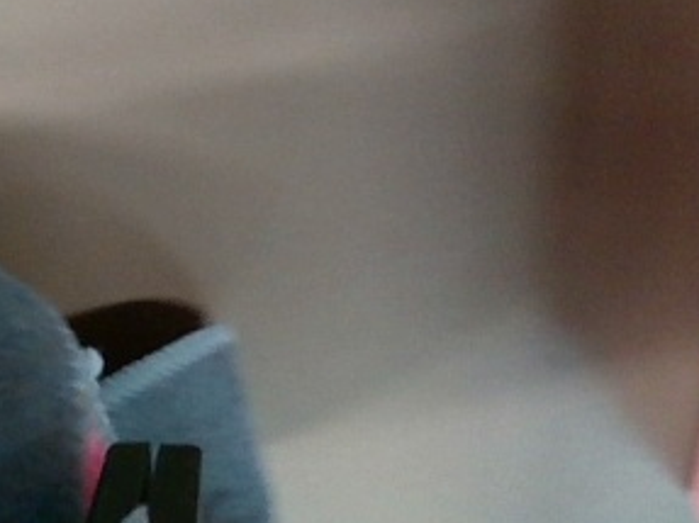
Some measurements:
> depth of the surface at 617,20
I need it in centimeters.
21.3cm
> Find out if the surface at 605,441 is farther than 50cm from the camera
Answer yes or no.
no
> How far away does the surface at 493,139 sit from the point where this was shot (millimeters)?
225mm
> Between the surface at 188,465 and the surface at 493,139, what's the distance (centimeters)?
11.2cm
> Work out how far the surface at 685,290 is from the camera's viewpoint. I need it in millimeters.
277mm
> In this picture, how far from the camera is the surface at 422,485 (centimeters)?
30.7cm
